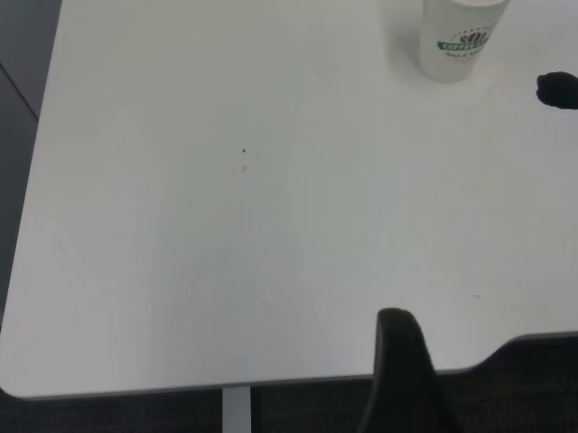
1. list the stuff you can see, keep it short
white table, printed coffee cup, black gripper parts
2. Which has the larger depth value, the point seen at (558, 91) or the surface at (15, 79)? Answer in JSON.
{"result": "surface at (15, 79)"}
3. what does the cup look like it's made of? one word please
paper
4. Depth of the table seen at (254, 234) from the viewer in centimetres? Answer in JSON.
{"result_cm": 53.4}
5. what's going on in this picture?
a mostly bare white table seen from above, with a white cup near the top right and dark gripper parts at the edges of the view.
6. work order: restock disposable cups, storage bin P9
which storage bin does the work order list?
the work order lists storage bin P9.
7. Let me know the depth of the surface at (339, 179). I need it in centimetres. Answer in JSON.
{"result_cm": 55.8}
